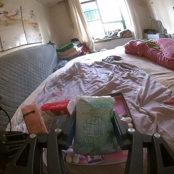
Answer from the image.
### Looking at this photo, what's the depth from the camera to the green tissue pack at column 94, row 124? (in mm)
Approx. 89 mm

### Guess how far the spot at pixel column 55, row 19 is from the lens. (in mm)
Approx. 2239 mm

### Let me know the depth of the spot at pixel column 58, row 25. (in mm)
Approx. 2370 mm

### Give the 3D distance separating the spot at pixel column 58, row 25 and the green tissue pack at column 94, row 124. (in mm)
Approx. 3277 mm

